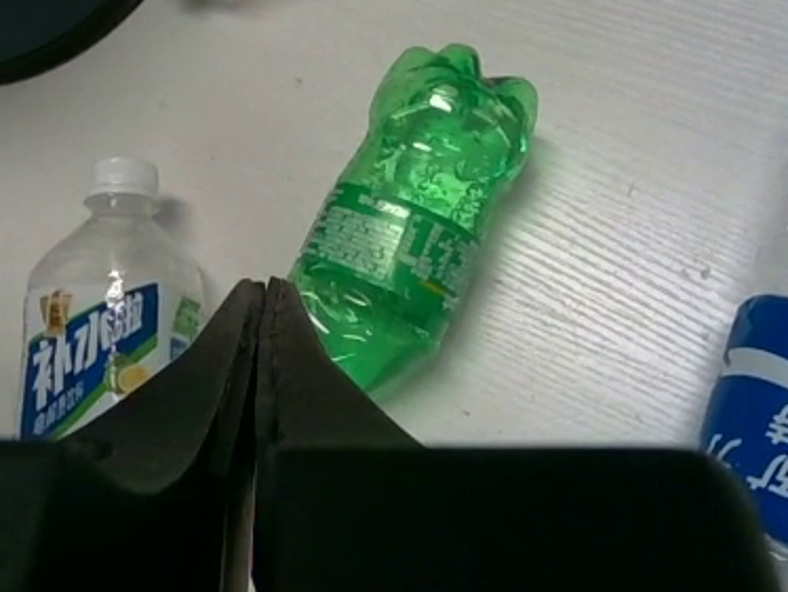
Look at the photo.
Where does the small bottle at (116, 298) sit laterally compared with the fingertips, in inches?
I'd say 2.5 in to the left.
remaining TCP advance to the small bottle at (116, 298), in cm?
The small bottle at (116, 298): 8.8 cm.
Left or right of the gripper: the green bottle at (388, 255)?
Confirmed: right.
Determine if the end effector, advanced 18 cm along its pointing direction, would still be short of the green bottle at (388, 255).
No.
